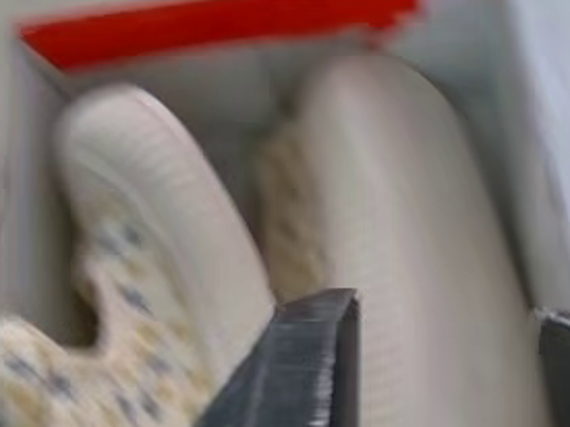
Distance (the spot at (303, 369), the spot at (268, 392)) (cm): 0.4
the spot at (268, 392) camera range (cm): 7.1
Euclidean the spot at (255, 401)–the spot at (311, 332) (cm): 1.2
estimated depth of the spot at (303, 369) (cm): 7.3
